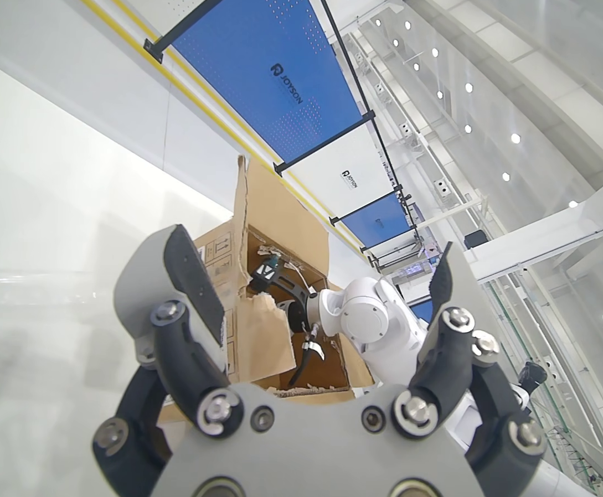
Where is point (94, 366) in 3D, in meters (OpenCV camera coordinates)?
(-0.240, 0.137, 0.316)

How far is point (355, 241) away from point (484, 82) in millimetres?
6897

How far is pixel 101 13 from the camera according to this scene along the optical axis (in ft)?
4.592

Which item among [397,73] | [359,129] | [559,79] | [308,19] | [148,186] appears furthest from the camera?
[397,73]

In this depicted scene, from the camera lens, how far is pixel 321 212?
3.806 meters

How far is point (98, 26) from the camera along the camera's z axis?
1361mm

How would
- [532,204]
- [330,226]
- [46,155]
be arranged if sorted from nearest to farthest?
[46,155] → [330,226] → [532,204]

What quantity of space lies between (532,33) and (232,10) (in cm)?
875.6

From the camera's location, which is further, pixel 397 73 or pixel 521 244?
pixel 397 73

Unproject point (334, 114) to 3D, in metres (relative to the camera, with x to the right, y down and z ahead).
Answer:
(0.308, -1.266, 2.409)

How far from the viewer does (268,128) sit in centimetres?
244.9

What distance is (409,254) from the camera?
5890mm

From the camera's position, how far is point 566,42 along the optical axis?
5.082 meters

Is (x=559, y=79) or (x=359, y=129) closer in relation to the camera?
(x=359, y=129)

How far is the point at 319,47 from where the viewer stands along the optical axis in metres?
1.881

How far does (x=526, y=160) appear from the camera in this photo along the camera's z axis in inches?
261.48

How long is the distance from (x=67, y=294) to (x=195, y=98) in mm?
2076

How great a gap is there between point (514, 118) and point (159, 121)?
30.270 feet

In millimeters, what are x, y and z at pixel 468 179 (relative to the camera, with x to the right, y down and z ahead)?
(5109, -2110, 7624)

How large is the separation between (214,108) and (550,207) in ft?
27.360

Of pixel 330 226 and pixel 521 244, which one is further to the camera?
pixel 521 244

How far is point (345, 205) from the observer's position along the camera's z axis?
12.428 ft

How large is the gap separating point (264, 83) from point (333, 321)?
2.213 m
